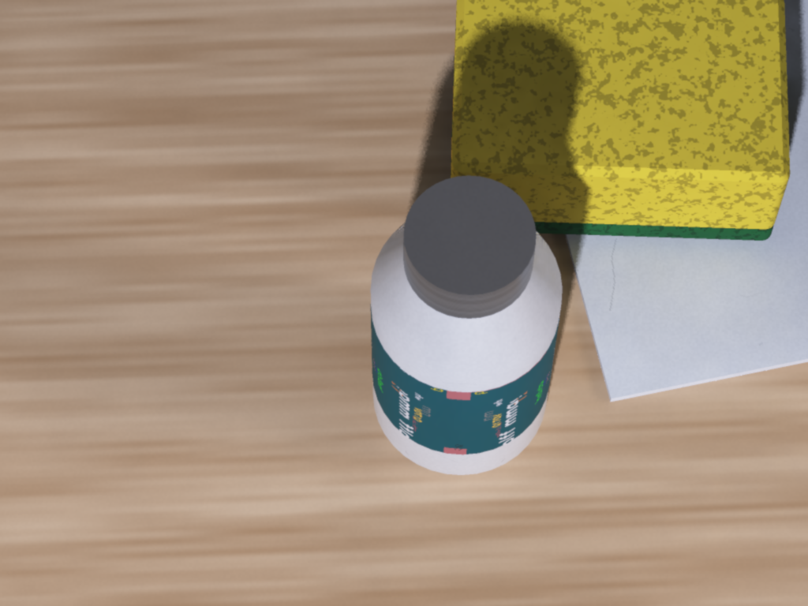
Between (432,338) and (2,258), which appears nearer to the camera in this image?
(432,338)

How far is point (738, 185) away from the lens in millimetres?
626

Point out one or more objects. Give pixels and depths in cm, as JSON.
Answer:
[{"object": "sponge", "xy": [626, 113], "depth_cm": 63.0}]

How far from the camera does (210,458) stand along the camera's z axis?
0.632m

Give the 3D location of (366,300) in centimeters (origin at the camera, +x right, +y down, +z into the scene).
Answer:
(-1.0, -0.1, 65.1)

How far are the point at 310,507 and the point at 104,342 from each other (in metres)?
0.072

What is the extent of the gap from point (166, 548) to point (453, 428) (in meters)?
0.082

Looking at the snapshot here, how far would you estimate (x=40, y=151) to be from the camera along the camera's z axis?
0.669 m

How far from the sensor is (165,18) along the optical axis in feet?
2.252

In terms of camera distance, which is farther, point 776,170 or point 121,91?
point 121,91

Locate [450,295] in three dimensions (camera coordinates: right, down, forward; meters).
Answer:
(0.010, -0.002, 0.549)

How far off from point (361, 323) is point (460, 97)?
6.6 centimetres

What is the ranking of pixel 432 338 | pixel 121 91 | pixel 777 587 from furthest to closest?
pixel 121 91
pixel 777 587
pixel 432 338

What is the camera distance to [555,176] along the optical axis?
62.5 centimetres

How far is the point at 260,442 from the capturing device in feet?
2.081

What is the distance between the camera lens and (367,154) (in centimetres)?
66.9

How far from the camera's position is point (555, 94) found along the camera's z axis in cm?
63.2
